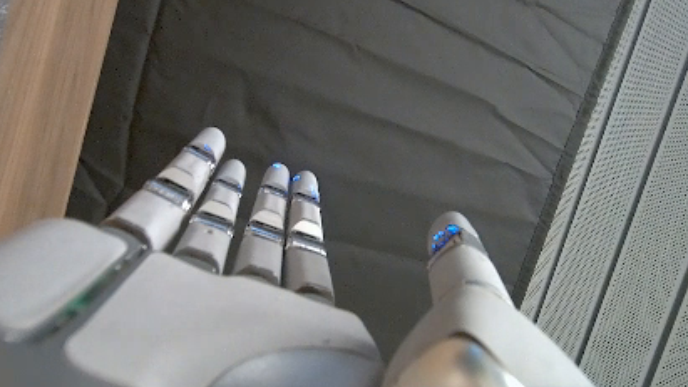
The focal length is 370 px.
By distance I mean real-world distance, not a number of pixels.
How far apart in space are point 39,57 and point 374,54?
0.434 m

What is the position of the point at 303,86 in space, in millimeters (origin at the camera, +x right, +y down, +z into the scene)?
(-63, -151, 564)

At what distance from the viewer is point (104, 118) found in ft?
1.582

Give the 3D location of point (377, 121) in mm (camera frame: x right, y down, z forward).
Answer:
(52, -108, 613)

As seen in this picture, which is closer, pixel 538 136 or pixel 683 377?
pixel 538 136

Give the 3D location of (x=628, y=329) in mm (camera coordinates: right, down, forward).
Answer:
(890, 394, 1267)

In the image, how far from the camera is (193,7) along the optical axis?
496mm

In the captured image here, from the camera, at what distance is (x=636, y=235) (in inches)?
51.74

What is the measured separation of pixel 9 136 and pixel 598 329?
5.294 feet

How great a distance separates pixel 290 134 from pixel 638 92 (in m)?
1.437

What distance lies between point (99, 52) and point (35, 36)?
0.547 feet

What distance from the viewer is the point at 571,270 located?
1.478 m

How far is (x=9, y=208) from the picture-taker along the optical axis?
1.062 feet

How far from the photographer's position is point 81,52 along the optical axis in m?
0.388

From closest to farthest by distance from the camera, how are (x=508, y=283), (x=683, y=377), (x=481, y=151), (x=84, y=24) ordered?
1. (x=84, y=24)
2. (x=481, y=151)
3. (x=508, y=283)
4. (x=683, y=377)

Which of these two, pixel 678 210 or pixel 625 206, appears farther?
pixel 625 206

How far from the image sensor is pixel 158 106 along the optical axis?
501 millimetres

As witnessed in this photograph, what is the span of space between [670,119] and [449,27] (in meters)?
1.121

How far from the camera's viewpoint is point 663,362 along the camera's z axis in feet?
3.831

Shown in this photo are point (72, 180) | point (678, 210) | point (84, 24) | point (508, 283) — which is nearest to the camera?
point (84, 24)

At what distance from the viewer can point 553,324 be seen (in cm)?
148.8

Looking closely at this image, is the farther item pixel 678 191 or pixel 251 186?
pixel 678 191

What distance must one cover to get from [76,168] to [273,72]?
0.967ft
